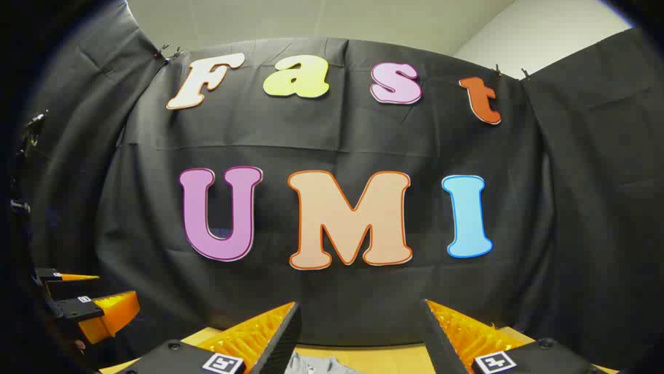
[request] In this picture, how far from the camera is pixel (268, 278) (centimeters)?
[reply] 65.0 cm.
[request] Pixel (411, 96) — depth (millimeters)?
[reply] 818 mm.
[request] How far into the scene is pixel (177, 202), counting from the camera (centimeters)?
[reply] 63.2 cm.
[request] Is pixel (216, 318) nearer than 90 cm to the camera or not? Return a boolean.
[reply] True
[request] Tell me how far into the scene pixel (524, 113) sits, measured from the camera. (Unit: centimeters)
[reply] 80.9 cm.
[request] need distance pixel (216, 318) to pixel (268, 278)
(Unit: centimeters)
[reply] 28.6 cm.
